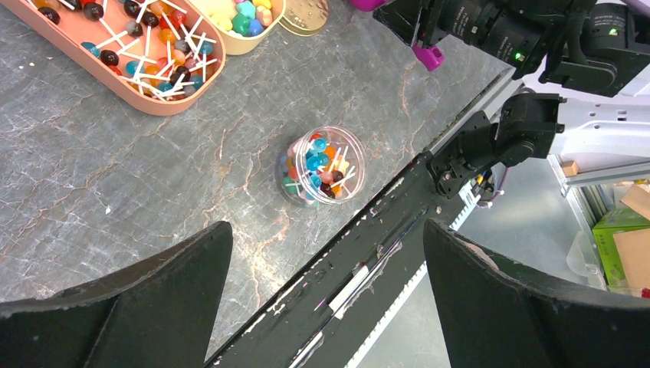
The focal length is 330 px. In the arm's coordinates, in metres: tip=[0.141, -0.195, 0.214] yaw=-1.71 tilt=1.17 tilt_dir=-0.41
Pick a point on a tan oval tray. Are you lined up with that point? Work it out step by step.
Tan oval tray: pixel (77, 30)
Going straight down, the gripper lands at: (215, 242)
Offset right in the picture ≈ -0.130 m
Offset up in the picture ≈ 0.178 m
Picture right, in the arm's axes = (cos(yaw), sin(yaw)) = (cos(-1.71), sin(-1.71)) = (-0.139, -0.990)
Picture up, in the arm's axes = (-sin(yaw), cos(yaw)) = (0.990, -0.139)
Move = offset right * picture right + offset up * picture up = -0.130 * (-0.139, -0.990) + 0.178 * (0.990, -0.139) = (0.194, 0.104) m
New position = tip + move = (0.141, -0.195) + (0.194, 0.104) = (0.335, -0.091) m
Length of the move = sqrt(0.194^2 + 0.104^2) = 0.220 m
Lined up (within 0.02 m)? 0.220 >= 0.02, so no
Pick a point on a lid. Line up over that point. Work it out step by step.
Lid: pixel (303, 21)
Going straight down, the gripper lands at: (215, 242)
Offset right in the picture ≈ 0.086 m
Offset up in the picture ≈ 0.272 m
Picture right, in the arm's axes = (cos(yaw), sin(yaw)) = (cos(-1.71), sin(-1.71)) = (-0.139, -0.990)
Picture up, in the arm's axes = (-sin(yaw), cos(yaw)) = (0.990, -0.139)
Move = offset right * picture right + offset up * picture up = 0.086 * (-0.139, -0.990) + 0.272 * (0.990, -0.139) = (0.257, -0.123) m
New position = tip + move = (0.141, -0.195) + (0.257, -0.123) = (0.398, -0.318) m
Length of the move = sqrt(0.257^2 + (-0.123)^2) = 0.285 m
Lined up already (within 0.02 m)? 0.285 >= 0.02, so no
